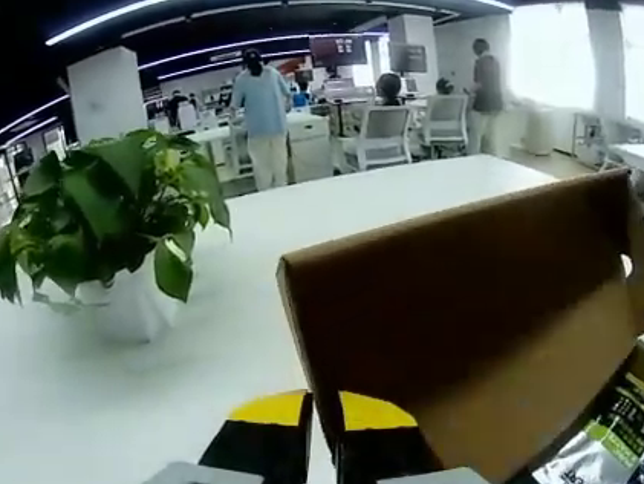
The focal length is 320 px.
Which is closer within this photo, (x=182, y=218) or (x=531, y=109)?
(x=182, y=218)

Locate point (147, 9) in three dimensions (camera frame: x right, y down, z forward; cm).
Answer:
(-238.5, -316.1, 306.1)

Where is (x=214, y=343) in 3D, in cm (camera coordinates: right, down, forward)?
(-14.4, 13.6, 40.1)

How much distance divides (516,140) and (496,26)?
2206 millimetres

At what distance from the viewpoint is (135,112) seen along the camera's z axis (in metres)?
4.39

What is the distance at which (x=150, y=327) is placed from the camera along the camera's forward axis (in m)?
0.41

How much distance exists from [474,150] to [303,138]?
1957 mm

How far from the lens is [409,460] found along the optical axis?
6.3 cm

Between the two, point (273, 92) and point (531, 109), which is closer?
point (273, 92)

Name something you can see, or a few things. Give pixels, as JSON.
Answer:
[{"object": "packets", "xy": [624, 464]}, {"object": "raised lid", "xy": [462, 305]}]

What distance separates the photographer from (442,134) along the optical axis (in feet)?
9.91

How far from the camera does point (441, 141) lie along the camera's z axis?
3028mm

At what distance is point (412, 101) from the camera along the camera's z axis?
3300 mm

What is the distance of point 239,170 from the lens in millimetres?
2891

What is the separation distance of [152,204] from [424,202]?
0.61 m

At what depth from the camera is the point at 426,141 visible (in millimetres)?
3063

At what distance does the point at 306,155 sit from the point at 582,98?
3.98 metres

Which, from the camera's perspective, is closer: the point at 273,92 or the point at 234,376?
the point at 234,376
